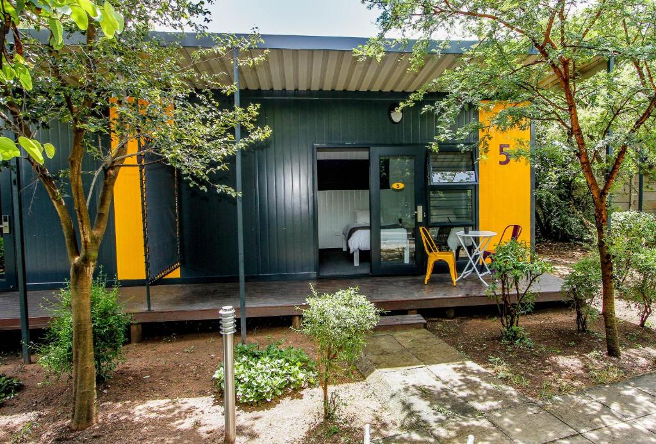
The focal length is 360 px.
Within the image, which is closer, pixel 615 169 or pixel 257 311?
pixel 615 169

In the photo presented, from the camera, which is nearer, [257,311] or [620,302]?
[257,311]

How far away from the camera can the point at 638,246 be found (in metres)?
3.58

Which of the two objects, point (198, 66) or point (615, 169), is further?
point (198, 66)

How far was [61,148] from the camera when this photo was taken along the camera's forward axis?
5.16 metres

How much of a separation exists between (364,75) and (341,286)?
2903mm

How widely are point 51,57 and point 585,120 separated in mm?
5933

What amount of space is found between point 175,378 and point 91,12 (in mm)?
3103

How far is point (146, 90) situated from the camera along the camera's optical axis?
2328 mm

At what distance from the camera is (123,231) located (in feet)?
17.2

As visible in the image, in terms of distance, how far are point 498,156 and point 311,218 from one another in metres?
3.15

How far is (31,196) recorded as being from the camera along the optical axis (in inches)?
197

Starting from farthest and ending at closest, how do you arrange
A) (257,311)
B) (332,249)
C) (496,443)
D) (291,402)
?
1. (332,249)
2. (257,311)
3. (291,402)
4. (496,443)

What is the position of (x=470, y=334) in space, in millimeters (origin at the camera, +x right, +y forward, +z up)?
(1570, 3965, -1235)

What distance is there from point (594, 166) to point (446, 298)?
2.17 metres

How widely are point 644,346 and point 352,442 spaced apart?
3.23 metres

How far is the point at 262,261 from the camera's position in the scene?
5562mm

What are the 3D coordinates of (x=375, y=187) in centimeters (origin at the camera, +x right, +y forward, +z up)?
(72, 551, 53)

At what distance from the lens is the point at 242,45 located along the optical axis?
2930 mm

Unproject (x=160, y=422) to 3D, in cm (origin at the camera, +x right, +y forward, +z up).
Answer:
(-118, 253, -141)

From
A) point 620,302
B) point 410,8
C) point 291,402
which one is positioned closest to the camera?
point 291,402

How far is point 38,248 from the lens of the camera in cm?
514

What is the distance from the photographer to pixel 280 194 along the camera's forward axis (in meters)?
5.55
